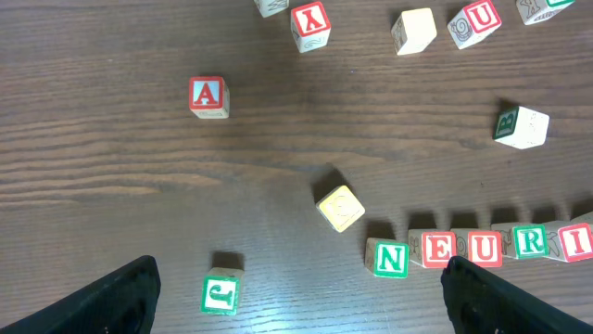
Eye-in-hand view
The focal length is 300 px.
### how far left right up down to get on the green-lettered cube seen at x=223, y=281
No need to be exact.
It needs 6 centimetres left and 12 centimetres down.

### How far laterally do the gripper fingers have to travel to be aligned with the green block seen at x=530, y=237? No need to be exact.
Something like 20 centimetres right.

### How far left or right of the fingertips is the yellow cube seen at x=340, y=208? No need to be exact.
Roughly 4 centimetres right for the yellow cube seen at x=340, y=208.

### fingertips to the yellow cube seen at x=340, y=208, forward component along the tool axis only? No need to be exact.
I'd say 15 centimetres.

